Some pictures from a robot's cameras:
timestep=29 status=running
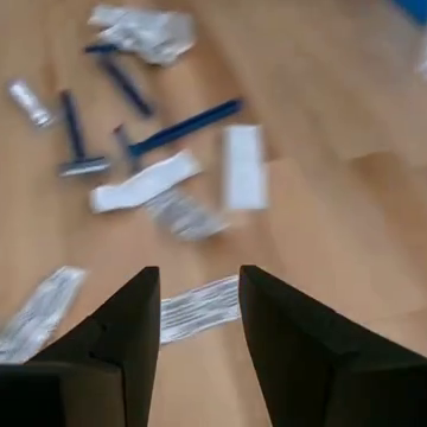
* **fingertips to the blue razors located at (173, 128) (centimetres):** 23.6
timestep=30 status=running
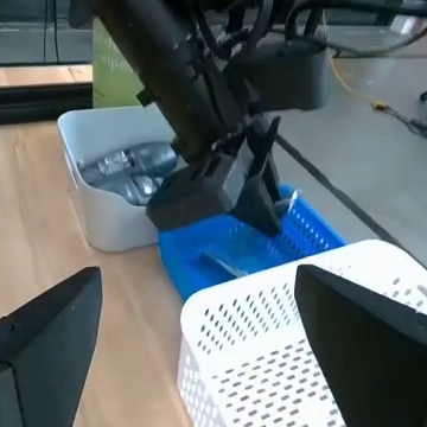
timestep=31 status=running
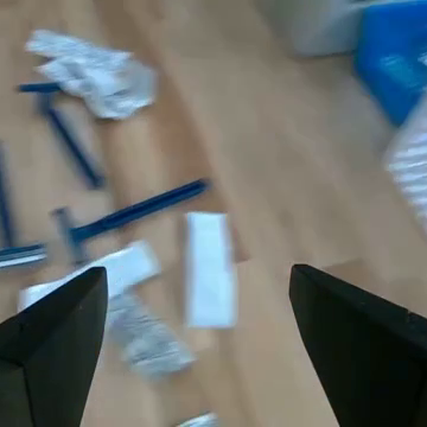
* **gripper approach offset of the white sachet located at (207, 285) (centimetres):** 12.6
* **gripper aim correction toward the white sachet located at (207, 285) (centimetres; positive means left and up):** -1.5, -7.8
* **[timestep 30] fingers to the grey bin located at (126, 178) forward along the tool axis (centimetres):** 29.0
